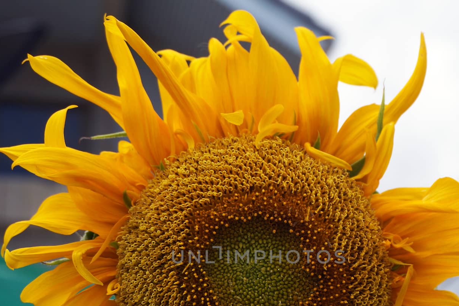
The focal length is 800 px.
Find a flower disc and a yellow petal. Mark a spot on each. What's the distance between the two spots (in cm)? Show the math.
Flower disc: at (252, 277), depth ≈ 35.5 cm
Yellow petal: at (136, 102), depth ≈ 36.4 cm
Gap across the image ≈ 9.6 cm
Depth gap = 36.4 − 35.5 = 0.9 cm
Total distance = √(gap across the image² + depth gap²) = √(9.6² + 0.9²) = 9.6 cm
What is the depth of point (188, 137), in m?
0.373
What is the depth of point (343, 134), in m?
0.381
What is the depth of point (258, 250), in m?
0.360
